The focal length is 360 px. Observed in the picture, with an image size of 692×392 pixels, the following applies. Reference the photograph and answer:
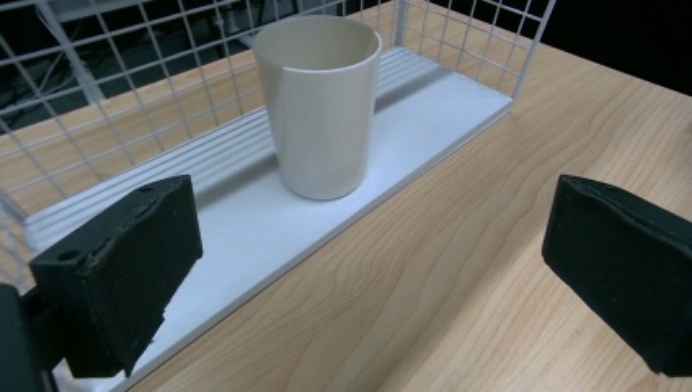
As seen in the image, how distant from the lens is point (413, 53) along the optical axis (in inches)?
16.09

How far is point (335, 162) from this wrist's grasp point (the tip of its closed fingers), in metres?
0.116

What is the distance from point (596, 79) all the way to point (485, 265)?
32.5 cm

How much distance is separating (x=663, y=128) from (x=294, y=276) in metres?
0.393

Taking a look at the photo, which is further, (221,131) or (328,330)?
(221,131)

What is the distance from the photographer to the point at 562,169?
12.16 inches

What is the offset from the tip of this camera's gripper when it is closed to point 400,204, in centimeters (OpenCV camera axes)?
(3.2, 0.5, 16.4)

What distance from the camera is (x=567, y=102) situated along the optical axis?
0.381 metres

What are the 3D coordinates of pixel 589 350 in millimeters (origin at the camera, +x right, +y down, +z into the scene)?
(141, 89, 204)

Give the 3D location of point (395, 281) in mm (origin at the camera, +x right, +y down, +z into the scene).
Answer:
(32, 55, 231)

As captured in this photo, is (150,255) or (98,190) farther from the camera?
(98,190)

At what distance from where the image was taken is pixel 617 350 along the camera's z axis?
0.204m

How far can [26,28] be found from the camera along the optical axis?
67.15 inches

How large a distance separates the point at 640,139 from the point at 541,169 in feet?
0.406

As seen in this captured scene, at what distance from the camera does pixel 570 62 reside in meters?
0.441

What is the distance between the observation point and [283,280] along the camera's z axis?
9.03 inches

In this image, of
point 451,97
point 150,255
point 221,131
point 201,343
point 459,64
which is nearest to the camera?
point 150,255

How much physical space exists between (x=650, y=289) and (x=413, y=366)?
0.512 feet

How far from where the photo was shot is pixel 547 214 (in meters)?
0.273

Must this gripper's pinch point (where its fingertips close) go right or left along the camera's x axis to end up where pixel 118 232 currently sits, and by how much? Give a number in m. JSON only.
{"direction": "left", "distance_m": 0.049}

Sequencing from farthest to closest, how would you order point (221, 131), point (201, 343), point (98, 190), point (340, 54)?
point (221, 131), point (98, 190), point (340, 54), point (201, 343)

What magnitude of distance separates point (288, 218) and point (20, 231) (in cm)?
18.6

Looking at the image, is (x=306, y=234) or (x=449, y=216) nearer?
(x=306, y=234)

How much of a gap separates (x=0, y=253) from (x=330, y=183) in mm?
229

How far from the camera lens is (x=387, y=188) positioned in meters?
0.263

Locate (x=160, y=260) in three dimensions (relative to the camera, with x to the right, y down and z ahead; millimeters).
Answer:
(-37, 13, 70)

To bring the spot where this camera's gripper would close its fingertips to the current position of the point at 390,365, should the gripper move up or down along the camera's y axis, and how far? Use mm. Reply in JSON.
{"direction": "down", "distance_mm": 92}
